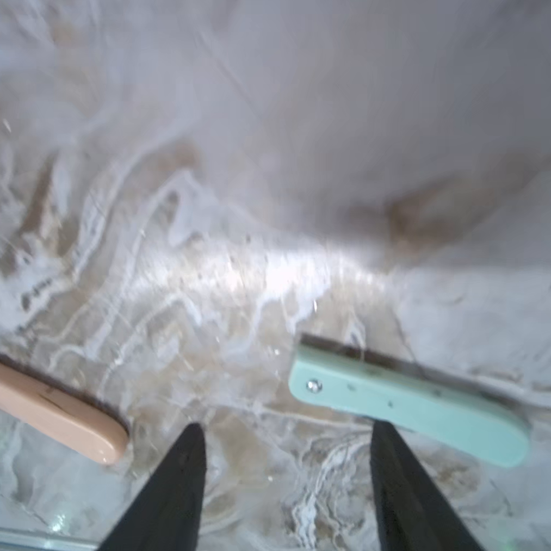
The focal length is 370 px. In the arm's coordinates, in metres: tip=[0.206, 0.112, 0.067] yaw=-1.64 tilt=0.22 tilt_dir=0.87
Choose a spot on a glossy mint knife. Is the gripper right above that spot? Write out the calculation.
Glossy mint knife: at (339, 382)
Going straight down, the gripper lands at: (316, 323)
Error right in the picture ≈ 0.010 m
Error up in the picture ≈ -0.018 m
Picture right, in the arm's axes = (cos(yaw), sin(yaw)) = (cos(-1.64), sin(-1.64)) = (-0.069, -0.998)
Picture up, in the arm's axes = (-sin(yaw), cos(yaw)) = (0.998, -0.069)
Move = error right × picture right + error up × picture up = 0.010 × (-0.069, -0.998) + (-0.018) × (0.998, -0.069) = (-0.019, -0.009) m
Goal = tip + move = (0.206, 0.112) + (-0.019, -0.009) = (0.187, 0.103) m
Length of the move = √((-0.019)² + (-0.009)²) = 0.021 m
Lined up (within 0.02 m)? 0.021 ≥ 0.02, so no
